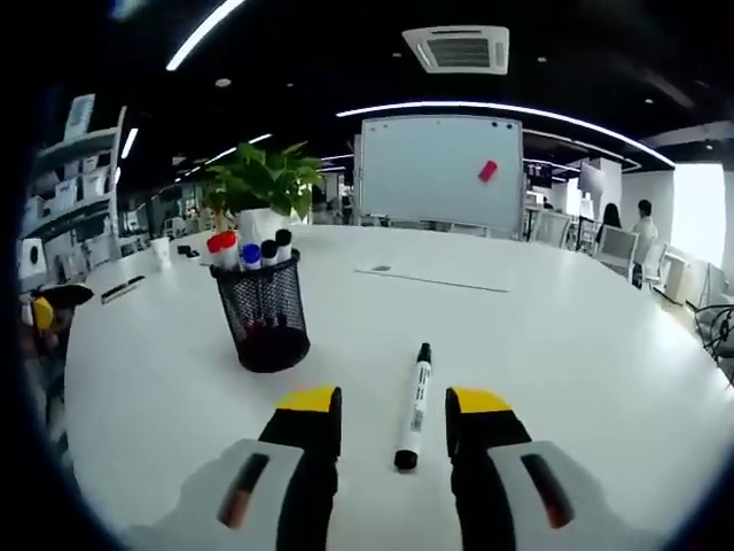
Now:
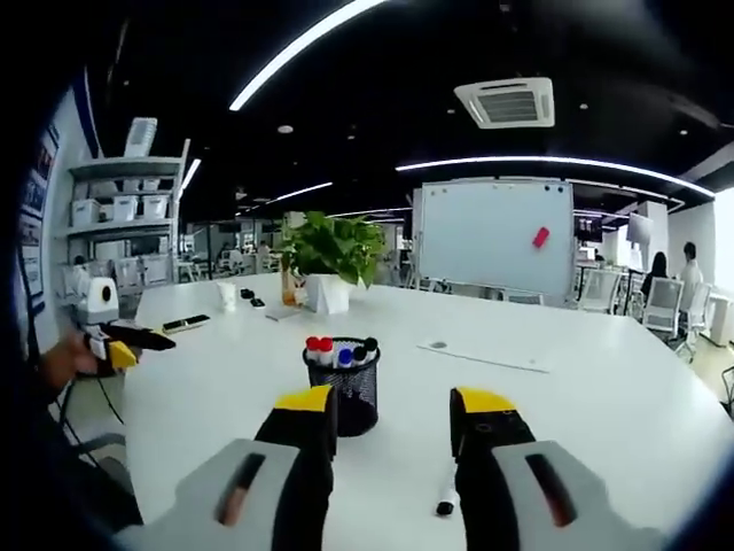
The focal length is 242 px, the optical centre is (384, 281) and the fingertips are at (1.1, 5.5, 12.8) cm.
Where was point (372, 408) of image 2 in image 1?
[301, 334]
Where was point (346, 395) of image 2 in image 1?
[271, 322]
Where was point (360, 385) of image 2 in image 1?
[282, 301]
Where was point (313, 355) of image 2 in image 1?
[217, 259]
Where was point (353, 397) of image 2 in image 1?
[280, 325]
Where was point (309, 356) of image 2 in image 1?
[214, 265]
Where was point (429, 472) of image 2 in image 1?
[378, 404]
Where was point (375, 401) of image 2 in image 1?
[303, 322]
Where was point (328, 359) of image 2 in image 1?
[232, 260]
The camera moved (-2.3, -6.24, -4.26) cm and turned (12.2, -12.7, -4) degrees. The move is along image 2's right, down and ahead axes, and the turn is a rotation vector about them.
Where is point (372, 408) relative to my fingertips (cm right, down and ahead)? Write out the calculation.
Same point in image 1: (301, 334)
Lens distortion: too large to triangulate
Depth ~ 25.8 cm
Right of the camera ~ -1.4 cm
Down from the camera ~ 15.0 cm
Offset = (right, down, depth) - fingertips = (-1.4, 15.0, 25.8) - (1.1, 5.5, 12.8) = (-2.5, 9.5, 13.0) cm
Is that point where the fingertips would close? no
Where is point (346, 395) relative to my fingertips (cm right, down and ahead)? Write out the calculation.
Same point in image 1: (271, 322)
Lens distortion: too large to triangulate
Depth ~ 23.3 cm
Right of the camera ~ -3.9 cm
Down from the camera ~ 12.1 cm
Offset = (right, down, depth) - fingertips = (-3.9, 12.1, 23.3) - (1.1, 5.5, 12.8) = (-5.0, 6.6, 10.5) cm
Is that point where the fingertips would close? no
